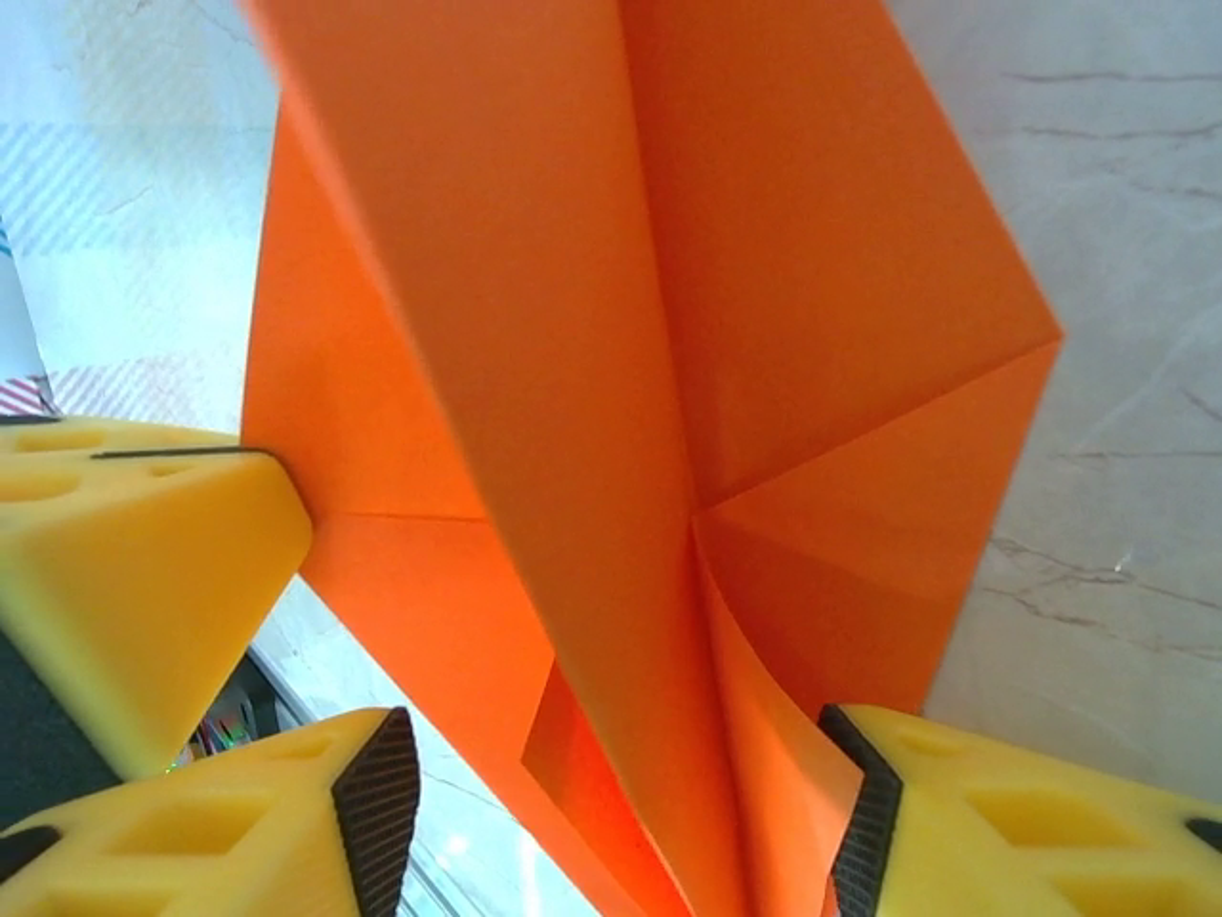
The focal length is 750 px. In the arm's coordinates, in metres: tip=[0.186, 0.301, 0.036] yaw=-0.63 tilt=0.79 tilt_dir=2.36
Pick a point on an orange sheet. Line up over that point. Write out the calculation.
Orange sheet: at (625, 272)
Where the gripper would land: (633, 730)
Gap right in the picture: about -0.006 m
Gap up in the picture: about 0.056 m
Picture right, in the arm's axes = (cos(yaw), sin(yaw)) = (cos(-0.63), sin(-0.63)) = (0.808, -0.589)
Picture up, in the arm's axes = (-sin(yaw), cos(yaw)) = (0.589, 0.808)
Move = gap right * picture right + gap up * picture up = -0.006 * (0.808, -0.589) + 0.056 * (0.589, 0.808) = (0.028, 0.049) m
Goal = tip + move = (0.186, 0.301) + (0.028, 0.049) = (0.214, 0.350) m
Length of the move = sqrt(0.028^2 + 0.049^2) = 0.056 m
Lined up before the move (within 0.02 m)? 0.056 >= 0.02, so no
